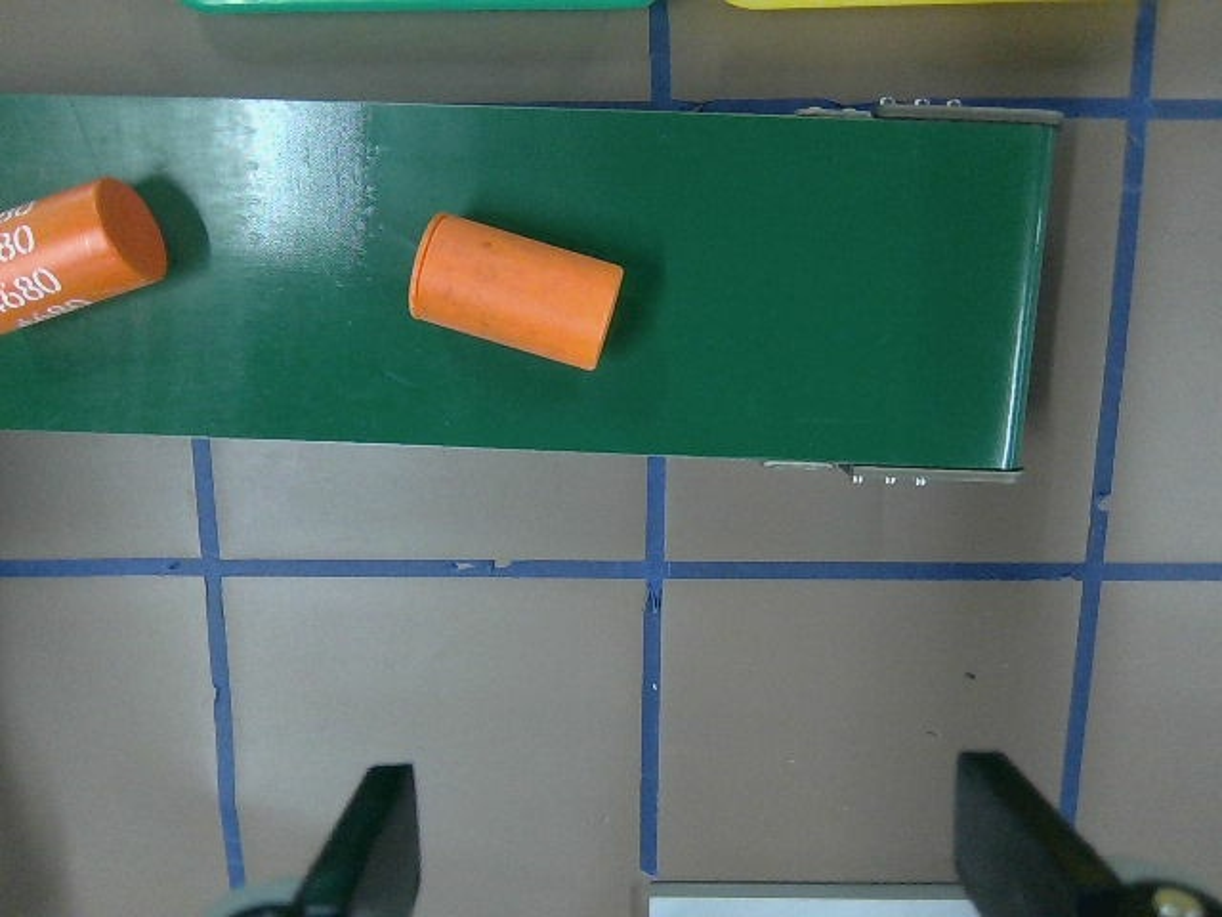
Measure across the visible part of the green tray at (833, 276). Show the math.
True span ≈ 38.3 cm
Edges: (173, 269), (1035, 297)
Span in the image = sqrt((1035 - 173)^2 + (297 - 269)^2) = 862 px
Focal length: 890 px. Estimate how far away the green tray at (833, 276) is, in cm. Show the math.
Distance from the camera = focal length * true span / span in the image = 890 * 38.3 / 862 = 39.5 cm
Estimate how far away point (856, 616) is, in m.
0.489
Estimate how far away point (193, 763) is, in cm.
51.4
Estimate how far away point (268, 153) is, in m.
0.389
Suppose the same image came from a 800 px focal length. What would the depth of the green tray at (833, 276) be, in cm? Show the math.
Distance from the camera = focal length * true span / span in the image = 800 * 38.3 / 862 = 35.5 cm
